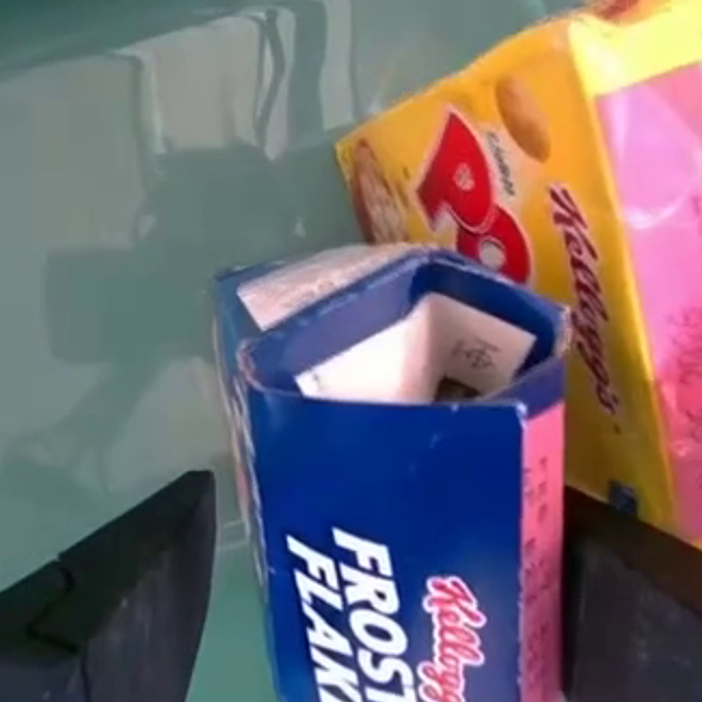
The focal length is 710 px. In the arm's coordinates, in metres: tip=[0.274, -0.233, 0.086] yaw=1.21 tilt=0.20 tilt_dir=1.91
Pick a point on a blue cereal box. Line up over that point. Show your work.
Blue cereal box: at (392, 353)
Going straight down, the gripper lands at: (375, 505)
Gap right in the image ≈ -0.004 m
Gap up in the image ≈ 0.027 m
Image right, in the arm's axes = (cos(yaw), sin(yaw)) = (cos(1.21), sin(1.21)) = (0.353, 0.936)
Image up, in the arm's axes = (-sin(yaw), cos(yaw)) = (-0.936, 0.353)
Move = gap right × image right + gap up × image up = -0.004 × (0.353, 0.936) + 0.027 × (-0.936, 0.353) = (-0.027, 0.006) m
Target = tip + move = (0.274, -0.233) + (-0.027, 0.006) = (0.247, -0.227) m
Distance to move = √((-0.027)² + 0.006²) = 0.028 m
Lined up already (within 0.02 m)? 0.028 ≥ 0.02, so no
